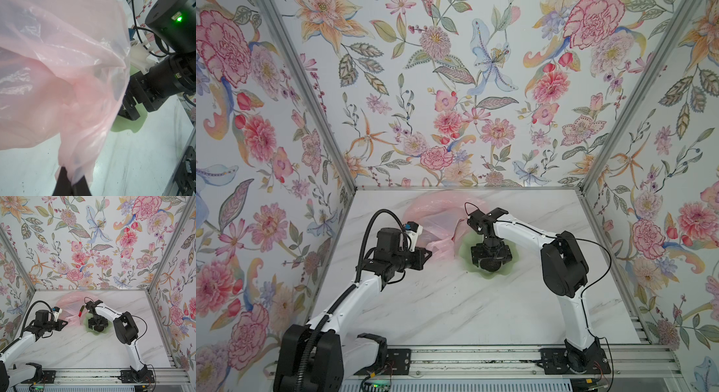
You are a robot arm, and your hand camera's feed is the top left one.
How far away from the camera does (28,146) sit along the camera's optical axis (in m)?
0.180

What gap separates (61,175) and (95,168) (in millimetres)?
205

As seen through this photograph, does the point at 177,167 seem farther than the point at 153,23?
Yes

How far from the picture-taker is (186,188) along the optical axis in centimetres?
43.5

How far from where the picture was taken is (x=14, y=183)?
0.508 ft

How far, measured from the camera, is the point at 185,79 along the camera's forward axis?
0.193 metres

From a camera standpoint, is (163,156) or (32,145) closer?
(32,145)

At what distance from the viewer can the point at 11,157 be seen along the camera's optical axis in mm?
159

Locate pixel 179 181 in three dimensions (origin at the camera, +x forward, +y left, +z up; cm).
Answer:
(43.2, -24.1, -24.1)

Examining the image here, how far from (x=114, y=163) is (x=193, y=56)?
0.241 m

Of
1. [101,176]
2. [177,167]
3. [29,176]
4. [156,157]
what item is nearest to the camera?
[29,176]

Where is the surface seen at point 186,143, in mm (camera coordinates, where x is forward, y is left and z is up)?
(571, -345, -171)

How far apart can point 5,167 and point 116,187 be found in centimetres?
23.6

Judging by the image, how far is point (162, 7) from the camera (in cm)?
14.6

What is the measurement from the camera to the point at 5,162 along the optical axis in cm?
15.3

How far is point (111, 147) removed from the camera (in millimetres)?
304

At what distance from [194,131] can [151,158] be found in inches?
15.34

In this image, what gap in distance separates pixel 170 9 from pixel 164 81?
0.333ft

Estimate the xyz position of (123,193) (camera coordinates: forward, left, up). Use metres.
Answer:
(0.287, -0.053, -0.201)

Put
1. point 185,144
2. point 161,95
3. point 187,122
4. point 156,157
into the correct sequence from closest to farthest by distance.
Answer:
1. point 161,95
2. point 156,157
3. point 185,144
4. point 187,122

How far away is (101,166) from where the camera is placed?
0.881 feet

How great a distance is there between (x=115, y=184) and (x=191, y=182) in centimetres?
32.2

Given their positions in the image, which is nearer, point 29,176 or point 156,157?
point 29,176
